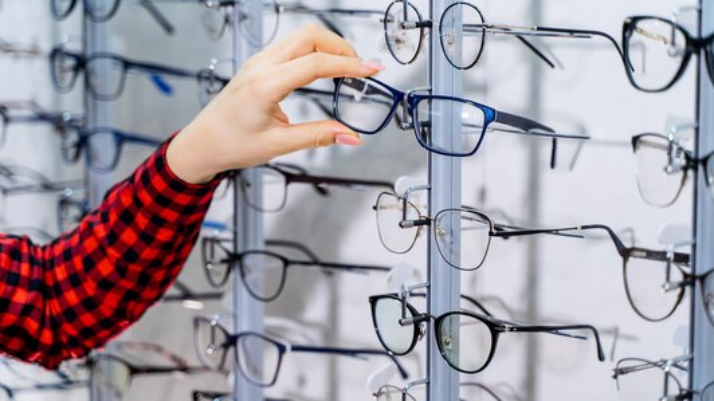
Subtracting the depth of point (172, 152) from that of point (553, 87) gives 0.7 feet.
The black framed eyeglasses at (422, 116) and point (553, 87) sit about 0.8 feet from each other.
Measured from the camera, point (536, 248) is 4.9 feet away.
